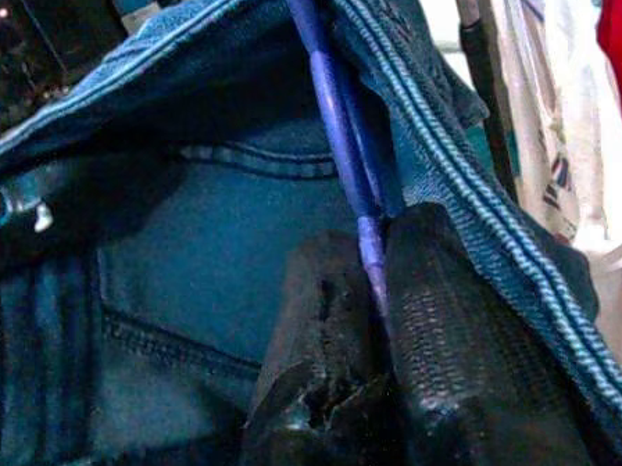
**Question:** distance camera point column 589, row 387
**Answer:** ~2.4 inches.

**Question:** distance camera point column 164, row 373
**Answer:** ~6.6 inches.

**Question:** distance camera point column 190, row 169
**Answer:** ~6.1 inches.

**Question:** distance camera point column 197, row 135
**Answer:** ~5.7 inches.

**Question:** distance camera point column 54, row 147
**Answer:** ~5.7 inches.

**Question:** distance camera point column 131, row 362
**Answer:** ~6.6 inches.

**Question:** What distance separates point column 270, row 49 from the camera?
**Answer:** ~4.3 inches.

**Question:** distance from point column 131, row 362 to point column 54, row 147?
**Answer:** ~2.5 inches.

